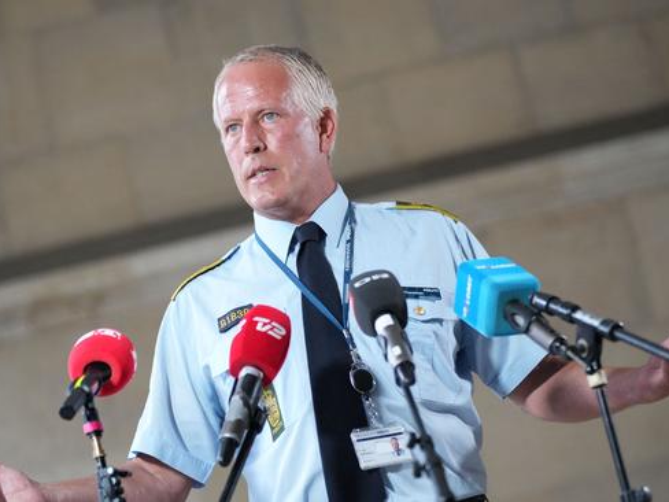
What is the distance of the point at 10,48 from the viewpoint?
337 inches

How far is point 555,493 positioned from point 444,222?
3357 millimetres

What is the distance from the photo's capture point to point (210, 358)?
4335 millimetres

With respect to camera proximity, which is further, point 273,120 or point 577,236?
point 577,236

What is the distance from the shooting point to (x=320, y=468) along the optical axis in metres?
3.92

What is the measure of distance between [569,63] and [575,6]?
0.23m

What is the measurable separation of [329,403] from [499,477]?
388cm

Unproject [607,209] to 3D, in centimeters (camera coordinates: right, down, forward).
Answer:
(99, -15, 797)

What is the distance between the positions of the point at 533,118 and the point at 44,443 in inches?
84.7

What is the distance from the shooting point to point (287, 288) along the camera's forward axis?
14.3ft

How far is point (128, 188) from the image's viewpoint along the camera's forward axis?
27.3 ft

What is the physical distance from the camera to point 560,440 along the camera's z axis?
7783mm

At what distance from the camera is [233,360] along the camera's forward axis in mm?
3265

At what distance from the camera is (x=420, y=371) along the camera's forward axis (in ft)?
13.4

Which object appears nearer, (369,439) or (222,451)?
(222,451)

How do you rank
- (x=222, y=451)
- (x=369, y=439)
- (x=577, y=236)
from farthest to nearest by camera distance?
(x=577, y=236) > (x=369, y=439) > (x=222, y=451)

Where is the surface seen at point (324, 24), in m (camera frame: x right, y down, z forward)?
(-0.04, -0.86, 8.38)

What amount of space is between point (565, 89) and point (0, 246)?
7.21 ft

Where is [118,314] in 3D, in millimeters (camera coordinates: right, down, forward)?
(-790, 233, 8077)

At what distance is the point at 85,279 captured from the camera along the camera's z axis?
26.7 feet

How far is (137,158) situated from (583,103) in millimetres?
1689

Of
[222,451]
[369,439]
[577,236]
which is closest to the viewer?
[222,451]
